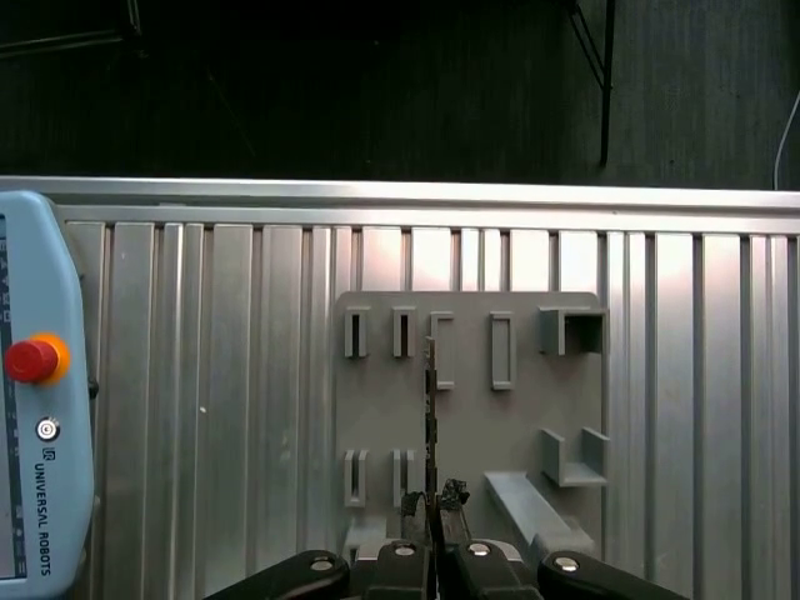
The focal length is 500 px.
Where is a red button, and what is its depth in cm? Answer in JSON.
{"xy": [31, 359], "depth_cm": 32.9}
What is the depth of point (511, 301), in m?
0.39
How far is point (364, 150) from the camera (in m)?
1.21
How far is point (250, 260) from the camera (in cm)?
39.4
